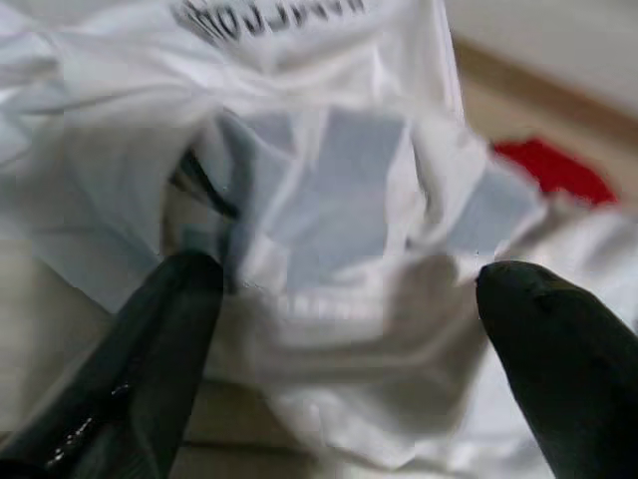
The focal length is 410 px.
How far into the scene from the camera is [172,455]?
3.22 inches

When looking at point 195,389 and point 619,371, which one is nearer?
point 619,371

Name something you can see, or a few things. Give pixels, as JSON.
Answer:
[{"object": "white garment", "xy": [329, 201]}]

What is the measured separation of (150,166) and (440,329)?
0.08m

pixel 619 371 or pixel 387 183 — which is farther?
pixel 387 183

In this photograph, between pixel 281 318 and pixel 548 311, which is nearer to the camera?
pixel 548 311

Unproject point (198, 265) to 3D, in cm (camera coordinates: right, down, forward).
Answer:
(-2.4, 0.6, 8.3)

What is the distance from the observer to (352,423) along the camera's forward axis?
0.346 ft

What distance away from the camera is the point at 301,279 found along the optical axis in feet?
0.36

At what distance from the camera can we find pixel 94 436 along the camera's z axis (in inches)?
2.19

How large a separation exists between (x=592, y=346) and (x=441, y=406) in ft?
0.14

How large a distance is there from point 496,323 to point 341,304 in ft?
0.12

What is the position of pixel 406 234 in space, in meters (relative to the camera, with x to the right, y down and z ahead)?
(0.025, 0.000, 0.115)

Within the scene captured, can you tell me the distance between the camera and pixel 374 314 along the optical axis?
0.10m

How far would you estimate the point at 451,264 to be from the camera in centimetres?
11.2

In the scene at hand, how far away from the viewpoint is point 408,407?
0.350 feet

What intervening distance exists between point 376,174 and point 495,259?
1.88 inches

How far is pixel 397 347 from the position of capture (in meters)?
0.11
